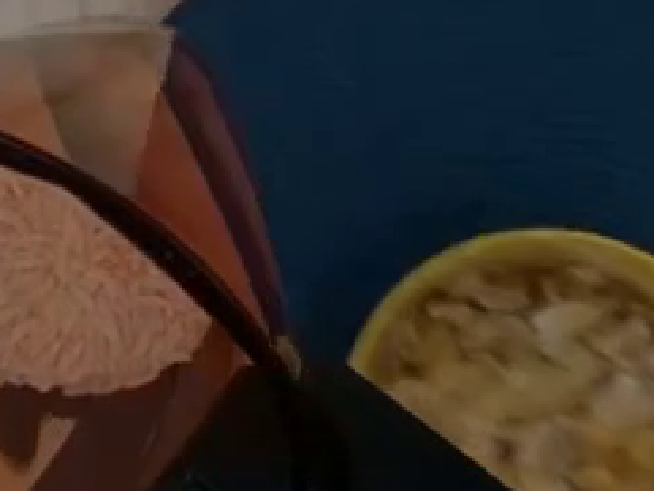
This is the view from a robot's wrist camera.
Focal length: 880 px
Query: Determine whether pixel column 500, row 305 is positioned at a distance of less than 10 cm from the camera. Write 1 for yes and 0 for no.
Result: 0
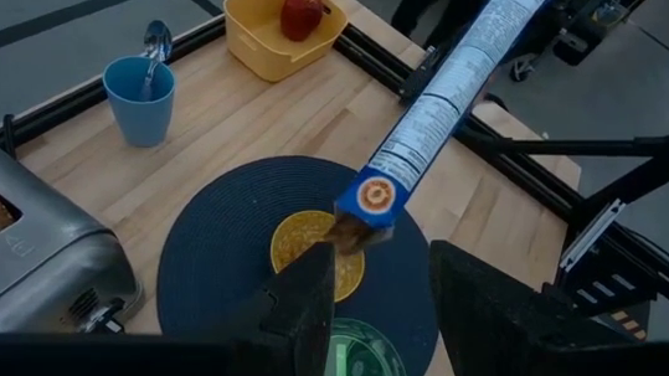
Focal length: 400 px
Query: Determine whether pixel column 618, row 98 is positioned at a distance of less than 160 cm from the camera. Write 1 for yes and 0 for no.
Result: 0
